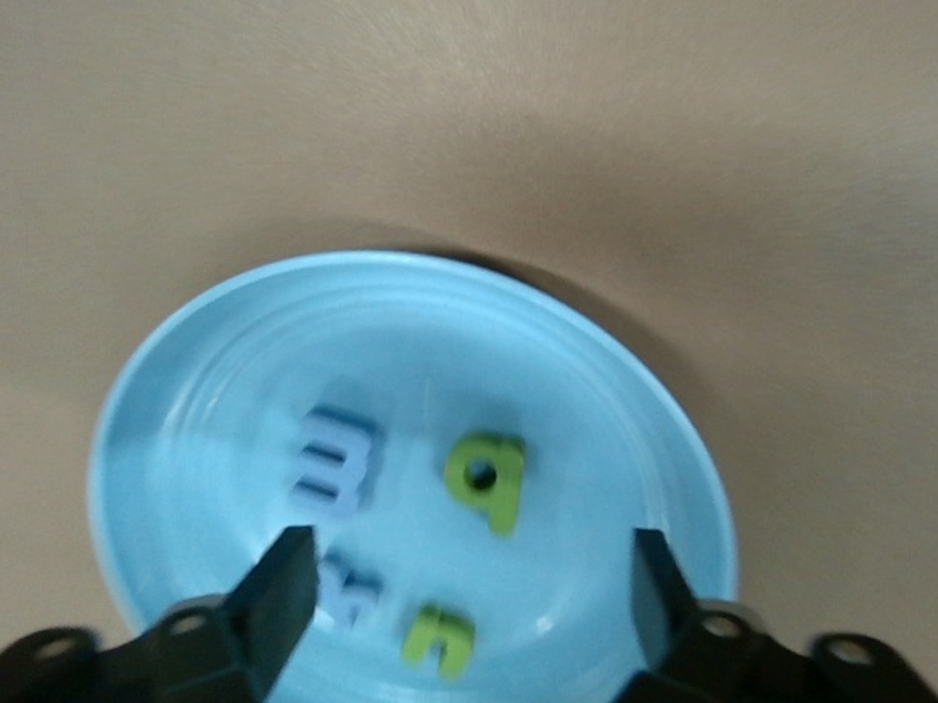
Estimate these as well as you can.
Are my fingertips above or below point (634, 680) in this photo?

above

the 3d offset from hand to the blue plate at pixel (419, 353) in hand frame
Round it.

left 2 cm, up 5 cm and forward 3 cm

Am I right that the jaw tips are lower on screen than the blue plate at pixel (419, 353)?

yes

